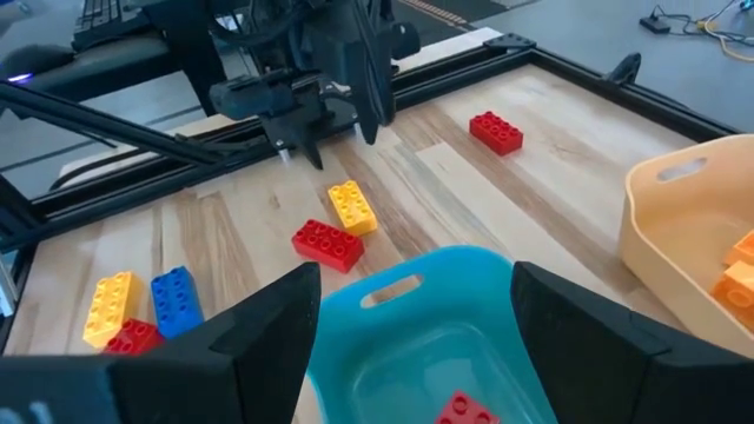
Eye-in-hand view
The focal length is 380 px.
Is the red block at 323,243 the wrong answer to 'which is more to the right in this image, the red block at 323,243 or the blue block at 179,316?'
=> no
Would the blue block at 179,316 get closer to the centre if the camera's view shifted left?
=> yes
